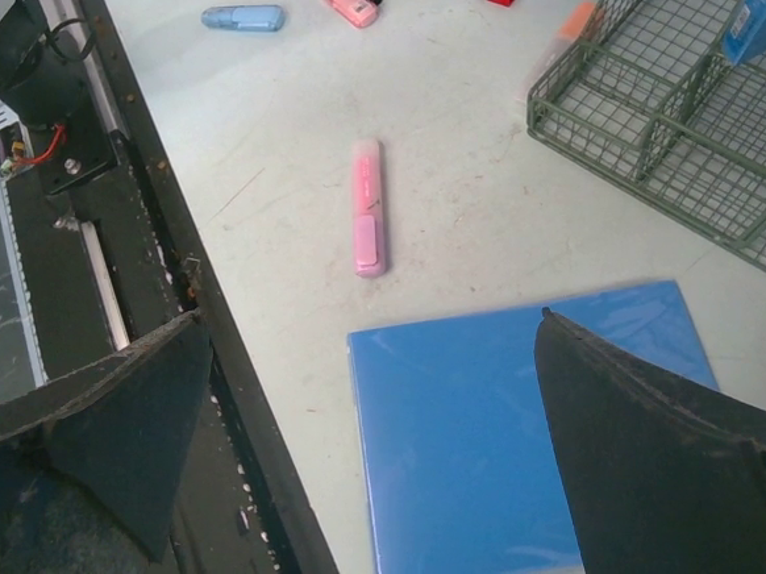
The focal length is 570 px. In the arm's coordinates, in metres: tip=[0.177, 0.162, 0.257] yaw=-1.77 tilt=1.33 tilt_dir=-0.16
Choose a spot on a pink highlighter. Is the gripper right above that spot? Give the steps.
Pink highlighter: pixel (370, 258)
Where the gripper would land: (440, 440)
Gap right in the picture ~ -0.044 m
Gap up in the picture ~ 0.129 m
Picture right, in the arm's axes = (cos(yaw), sin(yaw)) = (cos(-1.77), sin(-1.77)) = (-0.198, -0.980)
Picture up, in the arm's axes = (-sin(yaw), cos(yaw)) = (0.980, -0.198)
Move = gap right * picture right + gap up * picture up = -0.044 * (-0.198, -0.980) + 0.129 * (0.980, -0.198) = (0.135, 0.018) m
Target = tip + move = (0.177, 0.162) + (0.135, 0.018) = (0.312, 0.180) m
Distance to move = sqrt(0.135**2 + 0.018**2) = 0.136 m
Lined up (within 0.02 m)? 0.136 >= 0.02, so no
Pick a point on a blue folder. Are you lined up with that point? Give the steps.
Blue folder: pixel (467, 498)
Where the gripper would land: (440, 440)
Gap right in the picture ~ 0.015 m
Gap up in the picture ~ -0.035 m
Picture right, in the arm's axes = (cos(yaw), sin(yaw)) = (cos(-1.77), sin(-1.77)) = (-0.198, -0.980)
Picture up, in the arm's axes = (-sin(yaw), cos(yaw)) = (0.980, -0.198)
Move = gap right * picture right + gap up * picture up = 0.015 * (-0.198, -0.980) + (-0.035) * (0.980, -0.198) = (-0.037, -0.008) m
Target = tip + move = (0.177, 0.162) + (-0.037, -0.008) = (0.140, 0.154) m
Distance to move = sqrt((-0.037)**2 + (-0.008)**2) = 0.038 m
Lined up (within 0.02 m)? 0.038 >= 0.02, so no
